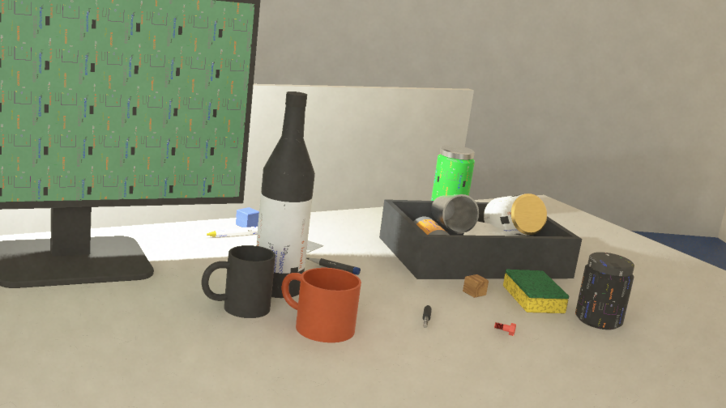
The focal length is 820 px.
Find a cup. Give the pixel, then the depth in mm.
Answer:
(456,212), 1541 mm

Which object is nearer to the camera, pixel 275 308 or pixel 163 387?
pixel 163 387

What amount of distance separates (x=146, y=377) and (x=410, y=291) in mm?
483

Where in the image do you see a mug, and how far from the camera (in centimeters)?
(245, 281), 113.1 centimeters

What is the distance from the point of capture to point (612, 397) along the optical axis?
41.54 inches

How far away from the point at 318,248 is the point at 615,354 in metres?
0.534

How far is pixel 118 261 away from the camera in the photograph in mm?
1260

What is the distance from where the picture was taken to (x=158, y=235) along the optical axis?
1.412m

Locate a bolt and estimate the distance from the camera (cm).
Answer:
(506, 328), 119.9 cm

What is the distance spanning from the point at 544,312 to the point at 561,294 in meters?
0.038

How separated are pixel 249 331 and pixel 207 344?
69mm

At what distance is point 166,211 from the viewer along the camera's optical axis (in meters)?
1.829

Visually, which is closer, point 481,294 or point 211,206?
point 481,294

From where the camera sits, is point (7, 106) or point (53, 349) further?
point (7, 106)

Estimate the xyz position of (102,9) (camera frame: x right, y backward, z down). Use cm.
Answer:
(-36.6, -115.9, -27.4)

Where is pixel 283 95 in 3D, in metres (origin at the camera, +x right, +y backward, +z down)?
(-0.184, -1.899, -0.249)

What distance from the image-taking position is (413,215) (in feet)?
5.058

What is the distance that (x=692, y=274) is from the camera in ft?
5.124

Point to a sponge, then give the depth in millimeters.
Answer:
(535, 291), 1292 millimeters

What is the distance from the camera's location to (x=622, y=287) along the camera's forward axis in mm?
1238

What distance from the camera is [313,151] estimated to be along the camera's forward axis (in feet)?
6.536
